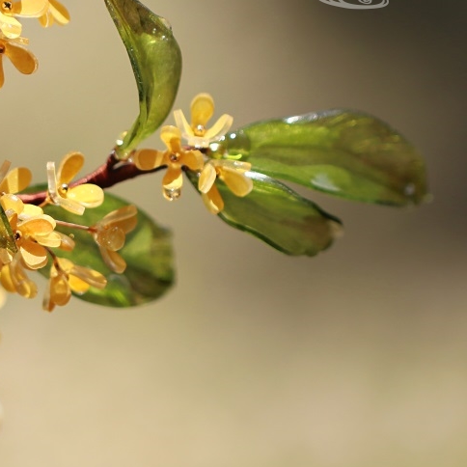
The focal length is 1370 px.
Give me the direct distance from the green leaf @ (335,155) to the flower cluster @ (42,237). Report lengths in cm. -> It's about 4.5 cm.
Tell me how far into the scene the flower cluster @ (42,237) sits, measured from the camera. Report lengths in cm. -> That's 17.9 cm.
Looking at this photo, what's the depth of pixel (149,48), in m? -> 0.187 m, roughly.
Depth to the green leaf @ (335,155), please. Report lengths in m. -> It's 0.195 m away.
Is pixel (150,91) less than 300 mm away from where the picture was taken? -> yes
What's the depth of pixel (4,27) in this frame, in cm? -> Pixel (4,27) sits about 18.0 cm away.
